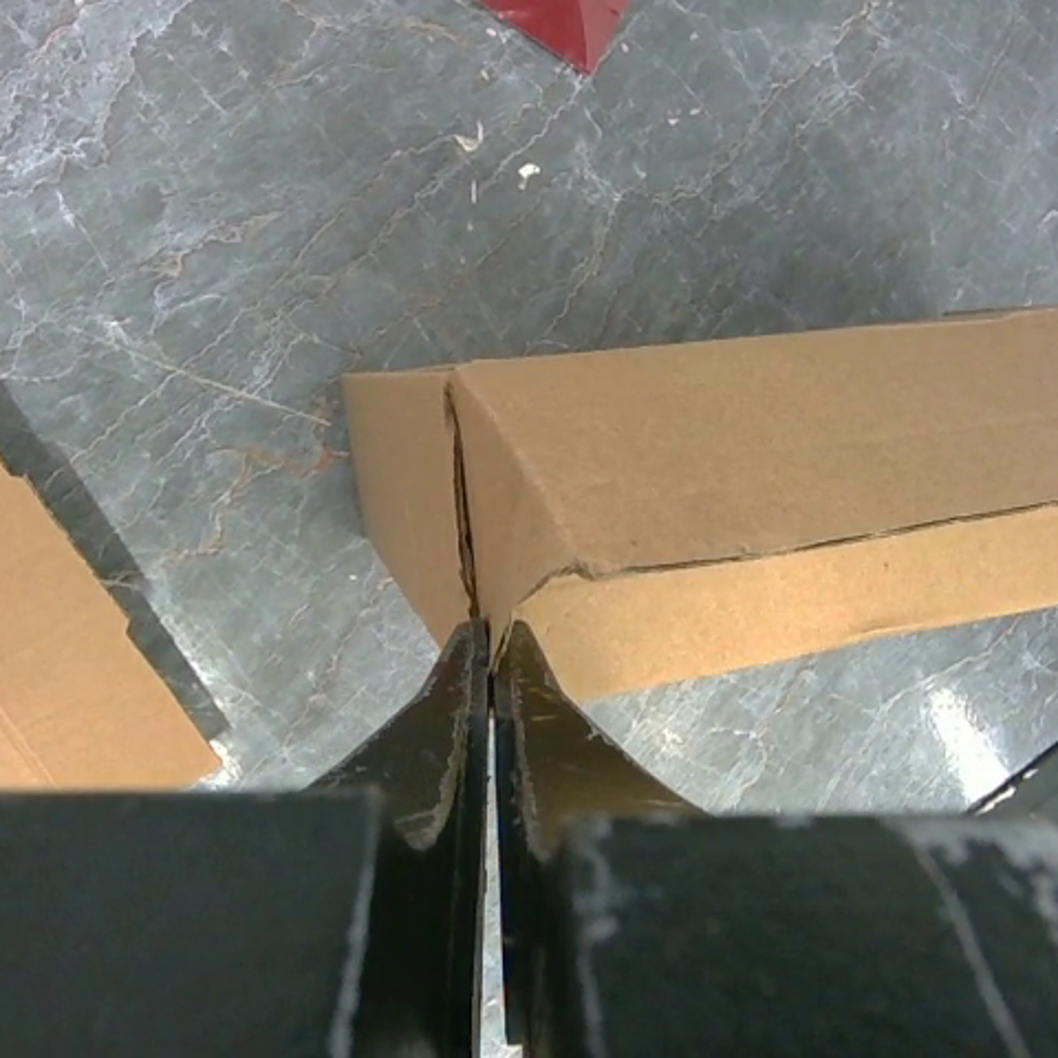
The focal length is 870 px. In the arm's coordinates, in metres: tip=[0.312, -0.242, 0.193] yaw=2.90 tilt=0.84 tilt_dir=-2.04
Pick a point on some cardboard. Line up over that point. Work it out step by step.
Cardboard: at (651, 483)
Spot straight below the gripper: (378, 558)
Gap right in the image ≈ 0.027 m
Gap up in the image ≈ 0.027 m
Image right, in the arm's axes = (cos(yaw), sin(yaw)) = (cos(2.90), sin(2.90)) = (-0.971, 0.239)
Image up, in the arm's axes = (-sin(yaw), cos(yaw)) = (-0.239, -0.971)
Move = gap right · image right + gap up · image up = 0.027 · (-0.971, 0.239) + 0.027 · (-0.239, -0.971) = (-0.033, -0.020) m
New position = tip + move = (0.312, -0.242) + (-0.033, -0.020) = (0.279, -0.262) m
Length of the move = √((-0.033)² + (-0.020)²) = 0.039 m
Lined up before moving (within 0.02 m)? 0.039 ≥ 0.02, so no
